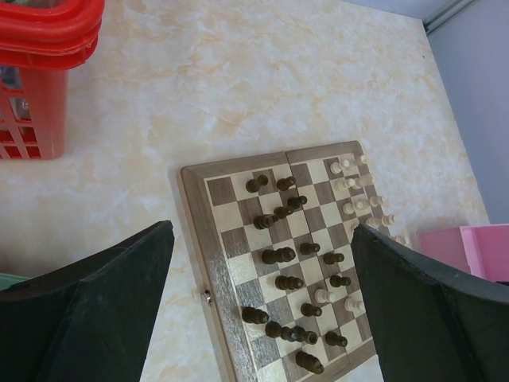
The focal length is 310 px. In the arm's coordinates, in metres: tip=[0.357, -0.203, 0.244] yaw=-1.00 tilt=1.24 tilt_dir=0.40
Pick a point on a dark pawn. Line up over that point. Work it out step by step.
Dark pawn: at (253, 316)
Going straight down, the gripper lands at: (169, 268)
Gap right in the image ≈ 0.083 m
Gap up in the image ≈ -0.049 m
Image right, in the arm's axes = (cos(yaw), sin(yaw)) = (cos(-1.00), sin(-1.00)) = (0.540, -0.841)
Image up, in the arm's axes = (-sin(yaw), cos(yaw)) = (0.841, 0.540)
Move = gap right * image right + gap up * image up = 0.083 * (0.540, -0.841) + (-0.049) * (0.841, 0.540) = (0.004, -0.096) m
Goal = tip + move = (0.357, -0.203) + (0.004, -0.096) = (0.361, -0.299) m
Length of the move = sqrt(0.004^2 + (-0.096)^2) = 0.096 m
Already lined up (within 0.02 m)? 0.096 >= 0.02, so no
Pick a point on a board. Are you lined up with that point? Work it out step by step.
Board: at (223, 210)
Going straight down, the gripper lands at: (169, 268)
Gap right in the image ≈ 0.051 m
Gap up in the image ≈ 0.066 m
Image right, in the arm's axes = (cos(yaw), sin(yaw)) = (cos(-1.00), sin(-1.00)) = (0.540, -0.841)
Image up, in the arm's axes = (-sin(yaw), cos(yaw)) = (0.841, 0.540)
Move = gap right * image right + gap up * image up = 0.051 * (0.540, -0.841) + 0.066 * (0.841, 0.540) = (0.083, -0.007) m
Goal = tip + move = (0.357, -0.203) + (0.083, -0.007) = (0.440, -0.210) m
Length of the move = sqrt(0.083^2 + (-0.007)^2) = 0.083 m
Lined up (within 0.02 m)? 0.083 >= 0.02, so no
